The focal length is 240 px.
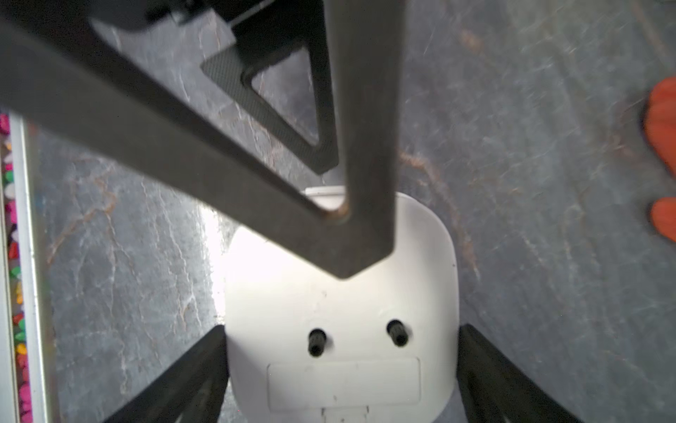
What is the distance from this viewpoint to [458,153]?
191 millimetres

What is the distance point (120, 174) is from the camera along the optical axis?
0.172 m

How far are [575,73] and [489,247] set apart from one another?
0.542 ft

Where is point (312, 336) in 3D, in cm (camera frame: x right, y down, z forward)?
(-0.9, 4.3, 8.3)

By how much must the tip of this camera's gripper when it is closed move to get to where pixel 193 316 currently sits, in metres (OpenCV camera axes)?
(-0.103, 0.022, 0.071)

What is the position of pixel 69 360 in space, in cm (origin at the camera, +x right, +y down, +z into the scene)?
(-18.0, 9.6, 15.8)

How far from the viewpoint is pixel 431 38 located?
20.0cm

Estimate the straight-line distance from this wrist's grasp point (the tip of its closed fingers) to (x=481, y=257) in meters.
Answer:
0.142

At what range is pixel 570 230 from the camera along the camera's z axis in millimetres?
192

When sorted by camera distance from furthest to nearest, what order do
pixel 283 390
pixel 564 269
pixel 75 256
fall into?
pixel 564 269 > pixel 75 256 > pixel 283 390

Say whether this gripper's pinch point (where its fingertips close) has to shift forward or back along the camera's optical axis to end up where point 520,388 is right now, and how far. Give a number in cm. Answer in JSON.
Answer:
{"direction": "back", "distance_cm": 3.1}

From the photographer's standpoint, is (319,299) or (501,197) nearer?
(319,299)

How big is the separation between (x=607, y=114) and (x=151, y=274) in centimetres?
38.6

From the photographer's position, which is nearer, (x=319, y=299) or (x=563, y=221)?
(x=319, y=299)

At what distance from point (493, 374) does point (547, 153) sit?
0.199 metres

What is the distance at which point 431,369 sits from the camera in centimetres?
8.5

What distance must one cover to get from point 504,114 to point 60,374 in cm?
36.9

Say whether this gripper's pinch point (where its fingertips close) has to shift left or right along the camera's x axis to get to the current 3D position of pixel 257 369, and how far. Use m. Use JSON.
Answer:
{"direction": "left", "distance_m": 0.030}

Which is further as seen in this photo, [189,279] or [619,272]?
[619,272]

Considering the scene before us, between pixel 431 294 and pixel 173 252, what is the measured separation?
0.173 m

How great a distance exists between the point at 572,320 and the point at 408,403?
18.8 centimetres

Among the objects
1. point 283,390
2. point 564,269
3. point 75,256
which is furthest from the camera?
point 564,269

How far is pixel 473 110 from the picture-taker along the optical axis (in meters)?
0.196

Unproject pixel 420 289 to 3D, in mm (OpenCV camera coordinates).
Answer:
(29, 28, 86)

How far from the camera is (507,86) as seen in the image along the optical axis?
20.1cm

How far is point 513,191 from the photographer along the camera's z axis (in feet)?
0.629

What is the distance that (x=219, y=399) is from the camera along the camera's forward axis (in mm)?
89
